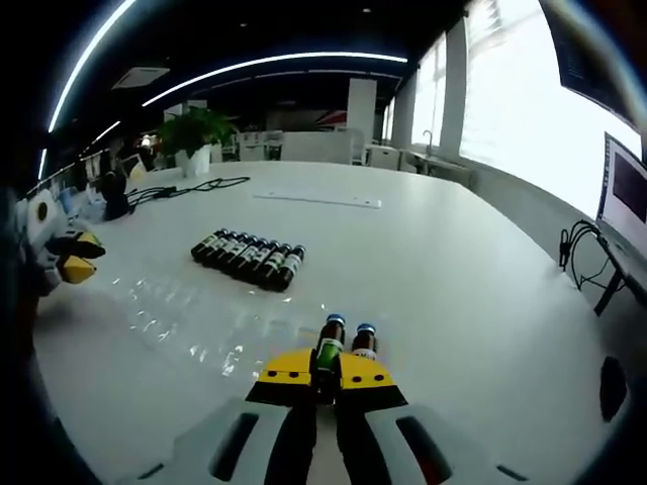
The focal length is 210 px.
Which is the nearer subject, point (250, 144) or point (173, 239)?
point (173, 239)

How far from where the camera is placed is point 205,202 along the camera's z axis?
1.468 ft

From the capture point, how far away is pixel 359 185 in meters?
0.612

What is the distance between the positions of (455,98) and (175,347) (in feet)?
9.097

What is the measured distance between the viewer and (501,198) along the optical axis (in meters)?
1.097

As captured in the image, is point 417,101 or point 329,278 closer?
point 329,278

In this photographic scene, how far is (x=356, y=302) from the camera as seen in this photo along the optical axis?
203 millimetres

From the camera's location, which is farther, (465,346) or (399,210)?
(399,210)

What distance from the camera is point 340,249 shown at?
29.1cm

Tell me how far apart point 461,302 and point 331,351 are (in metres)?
0.175

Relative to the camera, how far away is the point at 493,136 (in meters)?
1.166

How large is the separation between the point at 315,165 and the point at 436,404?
952 mm

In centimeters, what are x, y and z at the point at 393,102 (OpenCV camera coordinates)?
(166.2, -395.7, 460.8)

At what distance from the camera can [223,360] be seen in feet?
0.443

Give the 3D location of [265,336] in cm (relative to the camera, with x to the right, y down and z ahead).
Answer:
(-5.5, 7.3, 16.1)

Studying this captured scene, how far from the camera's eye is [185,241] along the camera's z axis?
285mm

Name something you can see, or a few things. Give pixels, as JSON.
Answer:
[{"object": "clear plastic tray", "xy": [192, 323]}]

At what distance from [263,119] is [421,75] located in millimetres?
4030
